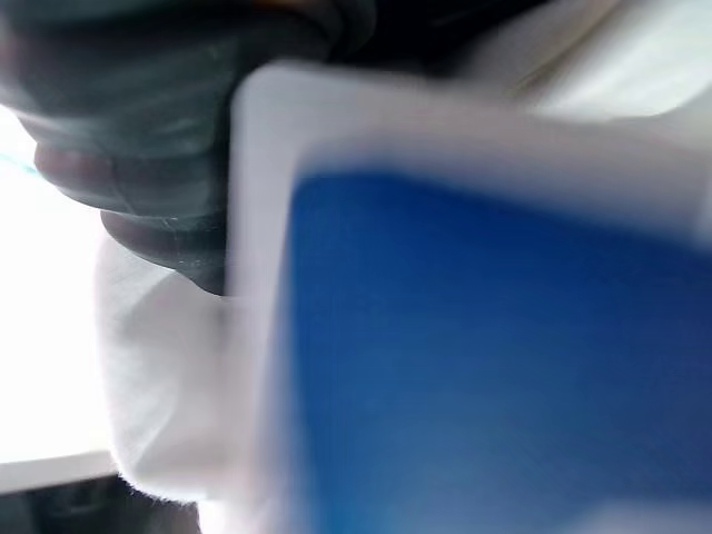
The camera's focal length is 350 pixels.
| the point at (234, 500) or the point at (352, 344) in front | The point at (352, 344). |
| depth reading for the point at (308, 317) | 5.3 centimetres. |
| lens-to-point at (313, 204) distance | 5.1 centimetres. |
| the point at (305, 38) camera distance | 4.6 centimetres. |
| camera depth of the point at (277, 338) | 5.4 centimetres. |
